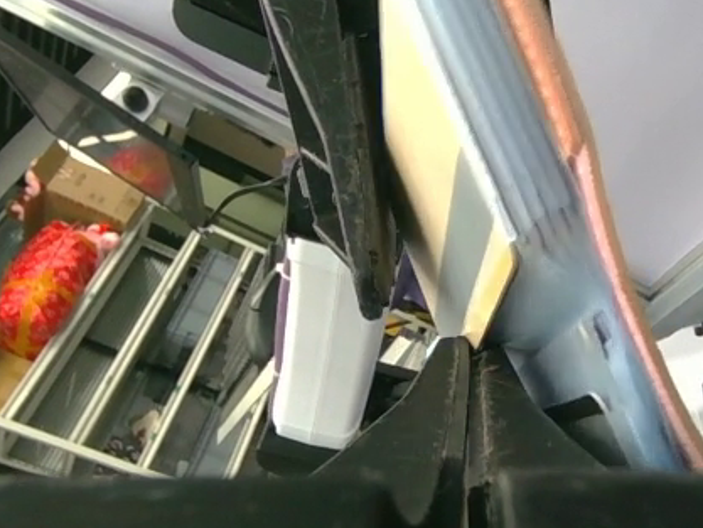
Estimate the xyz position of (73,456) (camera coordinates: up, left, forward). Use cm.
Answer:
(-88.9, 125.3, 362.9)

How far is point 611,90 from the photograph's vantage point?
629 millimetres

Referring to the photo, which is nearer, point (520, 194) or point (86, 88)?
point (520, 194)

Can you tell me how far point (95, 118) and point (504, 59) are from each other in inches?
24.64

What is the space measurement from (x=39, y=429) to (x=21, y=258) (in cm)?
84.5

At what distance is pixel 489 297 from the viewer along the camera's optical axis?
0.118 m

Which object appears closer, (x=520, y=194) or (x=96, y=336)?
(x=520, y=194)

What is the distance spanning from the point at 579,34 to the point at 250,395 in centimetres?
46.8

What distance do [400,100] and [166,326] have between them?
13.774ft

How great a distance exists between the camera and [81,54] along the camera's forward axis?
739 mm

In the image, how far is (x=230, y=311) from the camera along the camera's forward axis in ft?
13.937

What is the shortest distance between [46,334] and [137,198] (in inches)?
36.00

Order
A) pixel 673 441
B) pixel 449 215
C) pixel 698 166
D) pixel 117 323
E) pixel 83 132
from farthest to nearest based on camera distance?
pixel 117 323 → pixel 83 132 → pixel 698 166 → pixel 449 215 → pixel 673 441

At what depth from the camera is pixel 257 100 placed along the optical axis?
2.379 feet

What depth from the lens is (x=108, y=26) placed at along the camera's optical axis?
710mm

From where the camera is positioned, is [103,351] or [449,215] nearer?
[449,215]

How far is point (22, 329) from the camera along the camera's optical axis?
12.264 feet

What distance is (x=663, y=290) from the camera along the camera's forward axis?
2.493 ft

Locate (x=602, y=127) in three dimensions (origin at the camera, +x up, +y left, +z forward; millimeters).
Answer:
(129, -237, 659)

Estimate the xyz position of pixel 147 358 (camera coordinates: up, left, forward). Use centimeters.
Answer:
(-50.1, 104.7, 410.2)

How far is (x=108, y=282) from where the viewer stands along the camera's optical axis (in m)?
4.148

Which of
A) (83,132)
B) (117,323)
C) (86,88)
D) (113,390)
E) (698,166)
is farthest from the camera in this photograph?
(117,323)

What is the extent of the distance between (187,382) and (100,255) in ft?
2.666
